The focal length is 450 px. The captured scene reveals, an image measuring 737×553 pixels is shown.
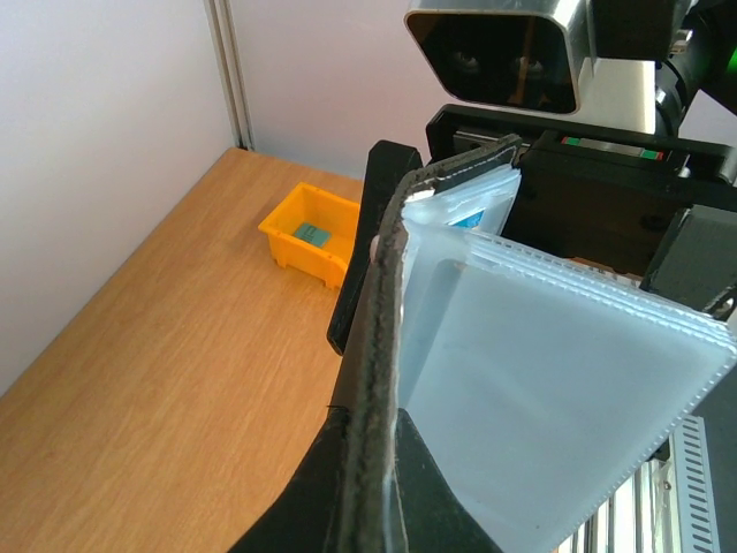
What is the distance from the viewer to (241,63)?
31.93 inches

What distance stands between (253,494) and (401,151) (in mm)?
481

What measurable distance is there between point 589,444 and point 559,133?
0.331 feet

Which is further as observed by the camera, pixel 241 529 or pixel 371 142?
pixel 371 142

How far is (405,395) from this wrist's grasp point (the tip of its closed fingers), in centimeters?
1.9

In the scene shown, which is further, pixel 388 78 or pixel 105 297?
pixel 388 78

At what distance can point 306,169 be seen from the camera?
874mm

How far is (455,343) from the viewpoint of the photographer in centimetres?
9.9

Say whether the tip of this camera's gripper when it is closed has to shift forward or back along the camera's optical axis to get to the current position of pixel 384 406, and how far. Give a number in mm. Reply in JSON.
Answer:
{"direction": "back", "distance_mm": 23}

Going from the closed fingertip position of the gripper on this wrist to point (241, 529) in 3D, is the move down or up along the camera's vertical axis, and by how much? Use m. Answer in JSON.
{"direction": "down", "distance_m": 0.249}

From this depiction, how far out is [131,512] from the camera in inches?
19.70

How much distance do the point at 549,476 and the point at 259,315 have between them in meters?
0.595

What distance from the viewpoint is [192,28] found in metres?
0.712

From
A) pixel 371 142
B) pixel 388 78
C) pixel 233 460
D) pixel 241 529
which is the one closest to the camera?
pixel 241 529

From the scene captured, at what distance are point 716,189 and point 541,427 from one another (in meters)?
0.083

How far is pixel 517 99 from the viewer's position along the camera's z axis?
128mm

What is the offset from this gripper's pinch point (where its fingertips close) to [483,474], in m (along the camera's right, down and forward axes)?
(0.030, 0.018, 0.020)

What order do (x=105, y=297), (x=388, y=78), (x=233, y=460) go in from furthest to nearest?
(x=388, y=78)
(x=105, y=297)
(x=233, y=460)

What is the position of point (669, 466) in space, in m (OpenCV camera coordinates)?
(0.373, 0.236, 0.547)

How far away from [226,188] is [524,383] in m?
0.815

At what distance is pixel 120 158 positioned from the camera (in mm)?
652

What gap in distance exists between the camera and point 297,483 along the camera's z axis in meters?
0.061

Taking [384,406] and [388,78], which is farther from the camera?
[388,78]

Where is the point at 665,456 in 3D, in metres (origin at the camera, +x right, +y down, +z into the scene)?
(0.372, 0.227, 0.553)

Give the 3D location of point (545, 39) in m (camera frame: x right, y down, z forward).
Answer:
(0.041, -0.053, 0.101)

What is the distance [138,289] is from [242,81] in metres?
0.429

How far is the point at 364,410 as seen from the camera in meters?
0.070
